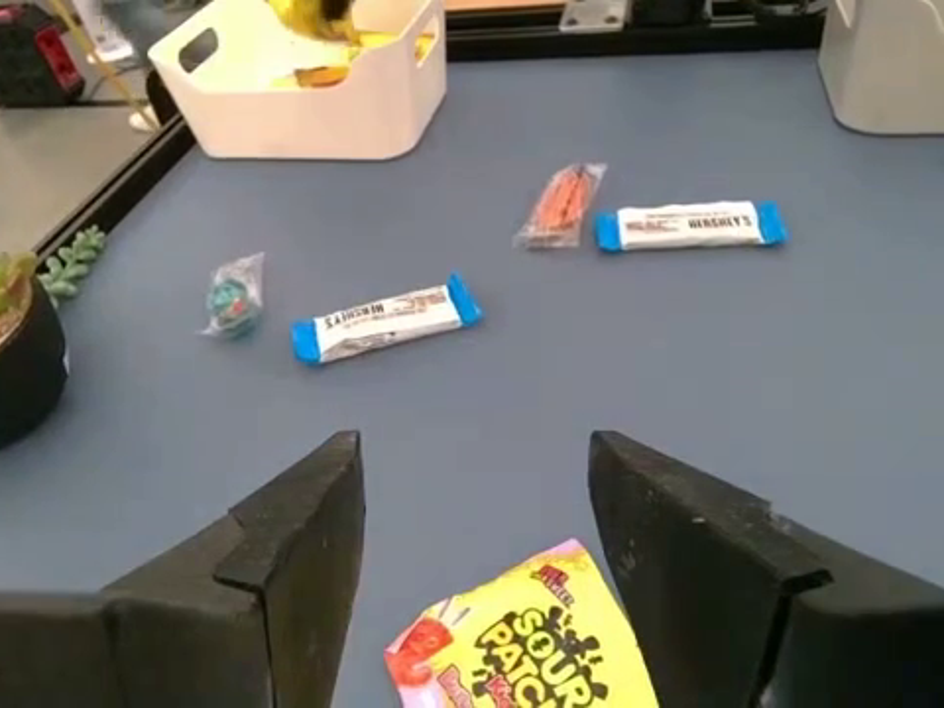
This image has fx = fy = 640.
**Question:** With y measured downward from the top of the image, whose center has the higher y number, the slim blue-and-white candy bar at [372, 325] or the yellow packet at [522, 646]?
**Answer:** the yellow packet

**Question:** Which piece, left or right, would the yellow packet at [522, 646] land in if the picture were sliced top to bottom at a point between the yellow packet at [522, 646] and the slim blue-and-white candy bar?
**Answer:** right

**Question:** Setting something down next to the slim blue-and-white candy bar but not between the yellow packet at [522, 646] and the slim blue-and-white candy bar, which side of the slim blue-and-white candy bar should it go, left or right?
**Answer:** left

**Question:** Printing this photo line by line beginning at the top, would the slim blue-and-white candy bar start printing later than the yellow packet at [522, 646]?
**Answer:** no

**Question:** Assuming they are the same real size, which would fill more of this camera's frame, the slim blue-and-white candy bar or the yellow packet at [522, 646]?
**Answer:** the yellow packet

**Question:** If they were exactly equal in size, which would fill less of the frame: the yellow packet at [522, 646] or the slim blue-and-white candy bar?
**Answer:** the slim blue-and-white candy bar

